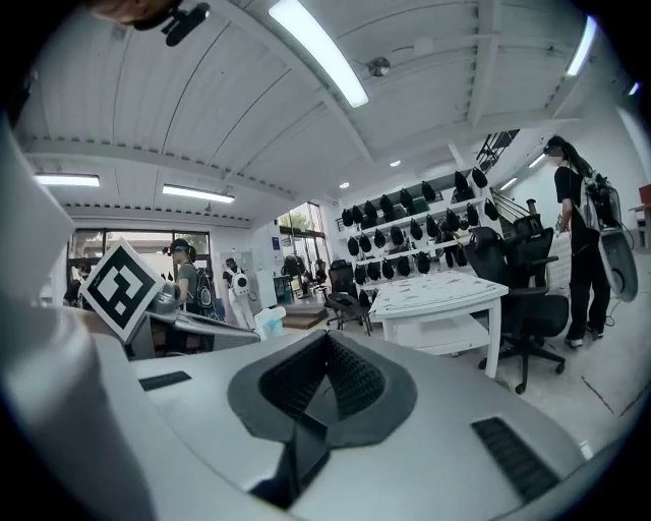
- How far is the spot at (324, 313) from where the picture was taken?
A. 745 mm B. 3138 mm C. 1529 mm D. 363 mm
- B
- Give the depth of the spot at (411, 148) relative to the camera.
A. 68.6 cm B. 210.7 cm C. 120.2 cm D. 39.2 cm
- B
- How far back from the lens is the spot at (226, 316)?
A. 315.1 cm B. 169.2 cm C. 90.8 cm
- A
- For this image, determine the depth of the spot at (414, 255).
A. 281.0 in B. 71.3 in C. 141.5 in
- B
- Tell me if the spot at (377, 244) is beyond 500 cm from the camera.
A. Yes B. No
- B
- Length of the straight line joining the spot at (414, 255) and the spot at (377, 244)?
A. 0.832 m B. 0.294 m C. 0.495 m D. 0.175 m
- C
